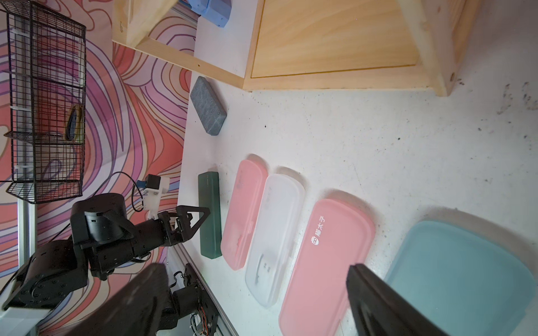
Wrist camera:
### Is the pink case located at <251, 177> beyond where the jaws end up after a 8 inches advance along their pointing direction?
yes

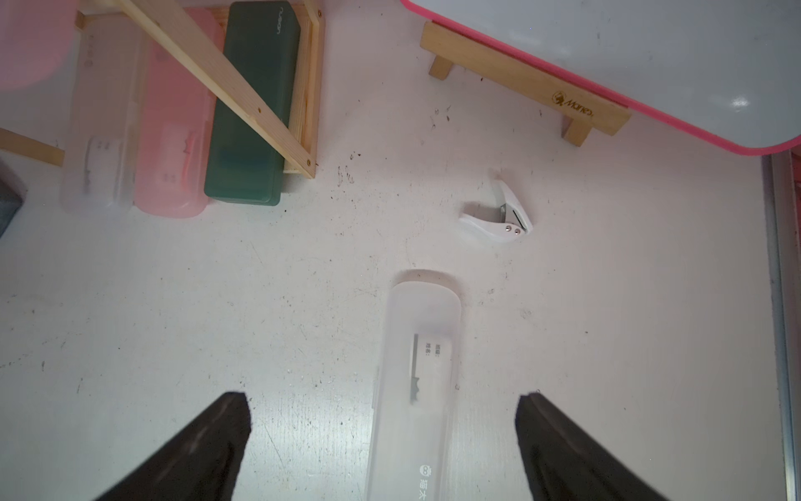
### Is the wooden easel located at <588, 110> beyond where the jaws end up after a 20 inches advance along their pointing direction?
no

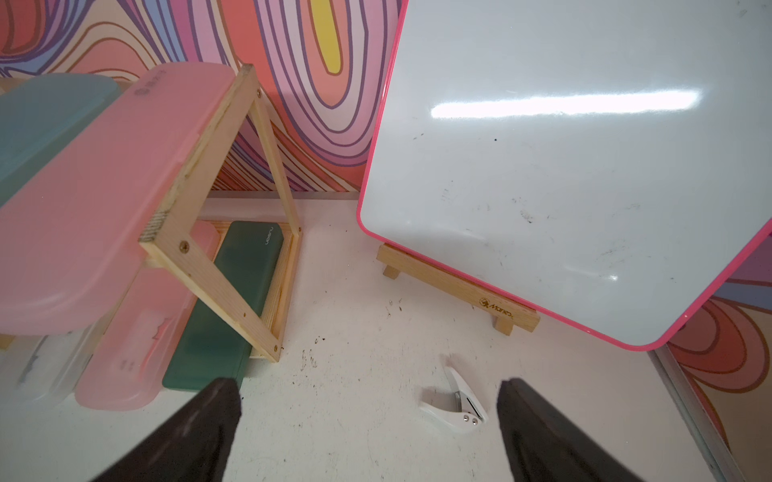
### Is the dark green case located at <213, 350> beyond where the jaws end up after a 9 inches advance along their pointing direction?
no

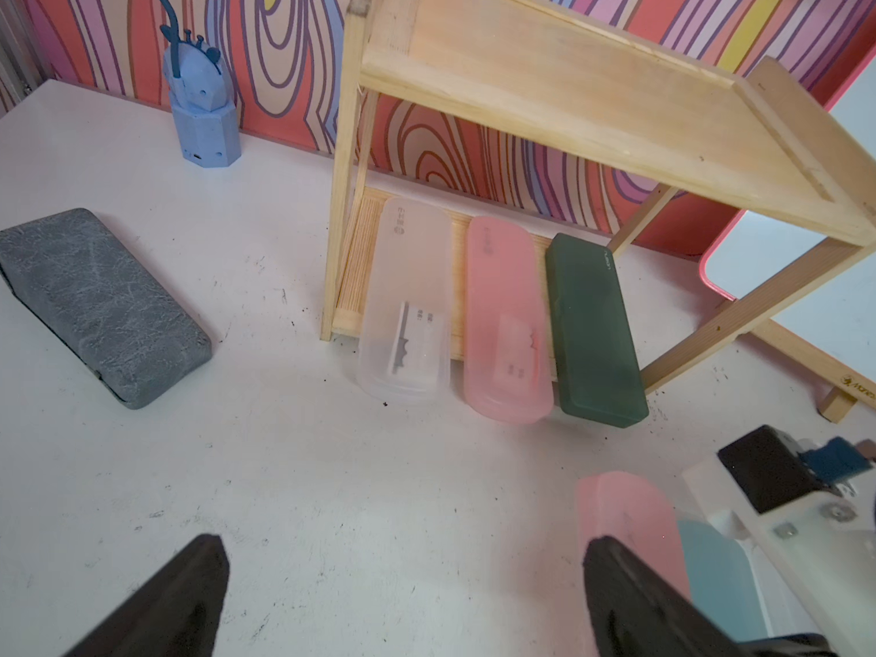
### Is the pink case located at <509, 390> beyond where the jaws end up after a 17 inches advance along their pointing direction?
no

